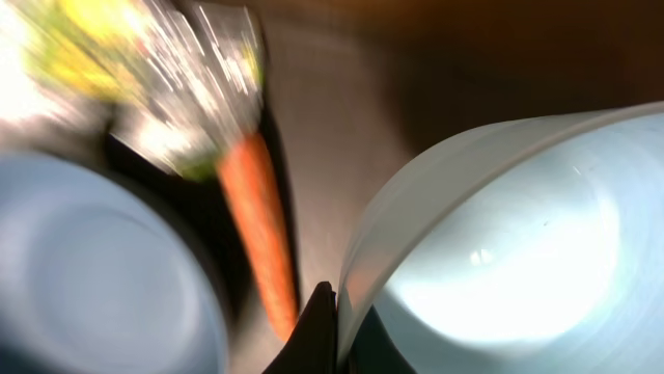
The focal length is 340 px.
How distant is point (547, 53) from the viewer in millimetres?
182

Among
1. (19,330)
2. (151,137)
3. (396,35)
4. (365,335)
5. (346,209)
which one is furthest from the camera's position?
(19,330)

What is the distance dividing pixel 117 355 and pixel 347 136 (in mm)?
228

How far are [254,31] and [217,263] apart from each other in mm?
145

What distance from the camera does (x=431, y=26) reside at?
18.5 cm

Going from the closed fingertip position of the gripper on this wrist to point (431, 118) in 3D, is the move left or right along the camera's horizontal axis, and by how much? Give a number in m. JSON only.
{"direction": "right", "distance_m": 0.059}

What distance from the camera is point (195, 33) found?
0.617ft

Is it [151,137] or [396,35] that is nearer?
[151,137]

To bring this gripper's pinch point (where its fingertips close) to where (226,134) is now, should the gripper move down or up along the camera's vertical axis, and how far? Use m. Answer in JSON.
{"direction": "up", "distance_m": 0.062}

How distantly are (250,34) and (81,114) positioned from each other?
111 mm

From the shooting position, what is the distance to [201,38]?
188 millimetres

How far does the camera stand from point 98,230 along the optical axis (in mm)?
226

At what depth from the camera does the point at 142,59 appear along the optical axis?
191 mm

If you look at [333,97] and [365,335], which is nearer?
[365,335]

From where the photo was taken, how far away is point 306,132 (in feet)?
0.661

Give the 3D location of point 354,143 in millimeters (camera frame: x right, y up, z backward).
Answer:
(15, 25, -200)

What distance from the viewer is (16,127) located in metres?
0.200

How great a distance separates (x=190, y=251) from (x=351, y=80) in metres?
0.127

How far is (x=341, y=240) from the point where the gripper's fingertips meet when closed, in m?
0.117

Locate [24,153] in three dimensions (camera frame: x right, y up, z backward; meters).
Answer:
(-0.187, 0.020, -0.205)

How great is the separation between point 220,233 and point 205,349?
3.40 inches

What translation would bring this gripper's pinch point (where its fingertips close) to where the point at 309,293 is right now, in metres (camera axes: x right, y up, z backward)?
(-0.012, -0.036, -0.126)

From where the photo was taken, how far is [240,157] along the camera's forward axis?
18.0 centimetres

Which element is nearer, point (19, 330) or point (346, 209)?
point (346, 209)

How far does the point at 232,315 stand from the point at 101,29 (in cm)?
19.3

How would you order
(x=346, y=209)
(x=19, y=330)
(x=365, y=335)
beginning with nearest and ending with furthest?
1. (x=365, y=335)
2. (x=346, y=209)
3. (x=19, y=330)

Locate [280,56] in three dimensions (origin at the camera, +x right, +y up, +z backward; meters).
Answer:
(-0.028, 0.074, -0.194)
